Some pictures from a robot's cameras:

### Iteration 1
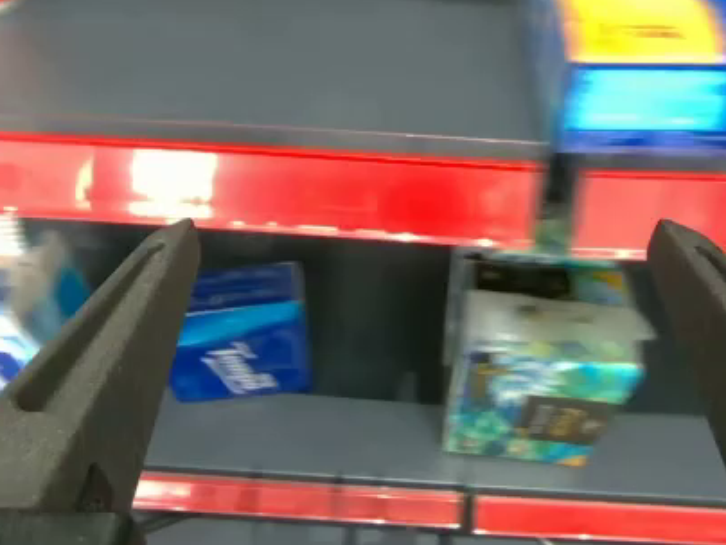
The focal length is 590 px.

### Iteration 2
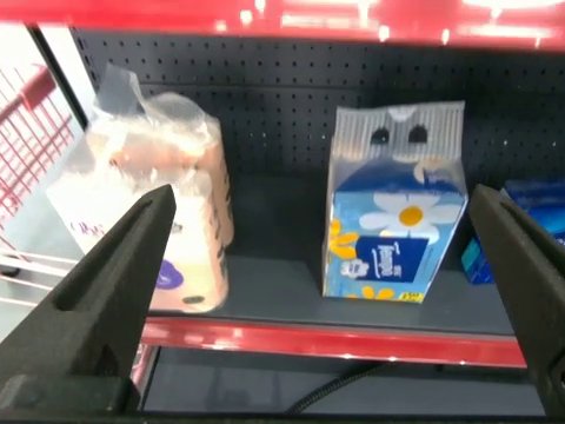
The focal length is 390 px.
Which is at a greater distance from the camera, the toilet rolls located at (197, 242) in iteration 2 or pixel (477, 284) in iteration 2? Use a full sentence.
Between pixel (477, 284) in iteration 2 and the toilet rolls located at (197, 242) in iteration 2, the one that lies farther from the camera is pixel (477, 284) in iteration 2.
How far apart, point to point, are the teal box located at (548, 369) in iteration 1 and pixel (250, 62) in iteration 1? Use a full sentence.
The segment joining the teal box located at (548, 369) in iteration 1 and pixel (250, 62) in iteration 1 has a length of 30.7 centimeters.
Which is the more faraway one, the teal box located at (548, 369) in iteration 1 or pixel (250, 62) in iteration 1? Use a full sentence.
Of the teal box located at (548, 369) in iteration 1 and pixel (250, 62) in iteration 1, the more remote from the camera is the teal box located at (548, 369) in iteration 1.
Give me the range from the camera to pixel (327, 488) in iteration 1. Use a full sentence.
The camera is separated from pixel (327, 488) in iteration 1 by 58.3 centimeters.
